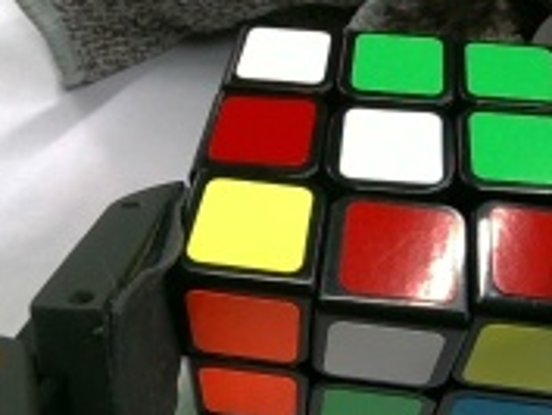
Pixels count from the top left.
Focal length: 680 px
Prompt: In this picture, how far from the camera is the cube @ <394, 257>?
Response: About 8.3 cm

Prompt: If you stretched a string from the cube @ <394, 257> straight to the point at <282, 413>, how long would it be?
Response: About 3.2 cm

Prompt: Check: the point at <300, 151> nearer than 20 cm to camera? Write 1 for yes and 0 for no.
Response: 1

